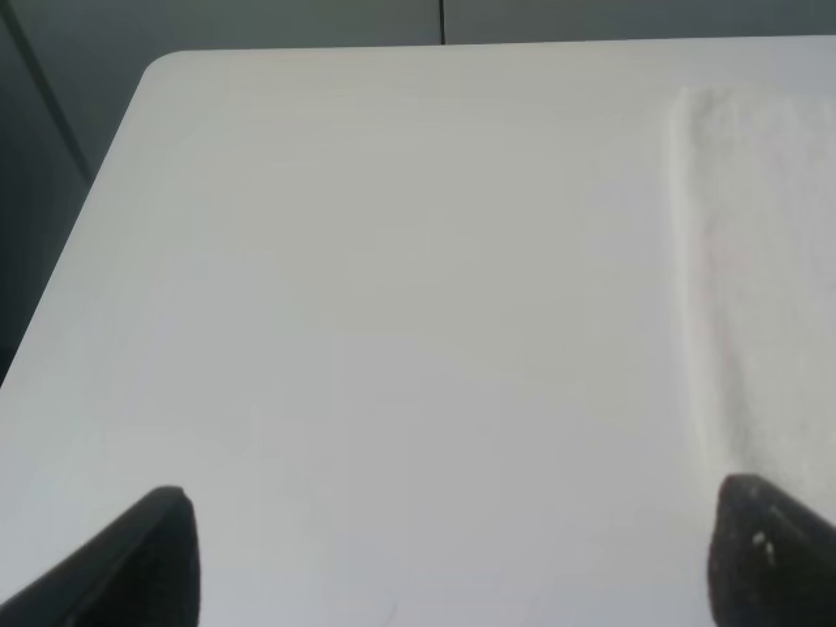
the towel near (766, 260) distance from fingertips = 17.3 in
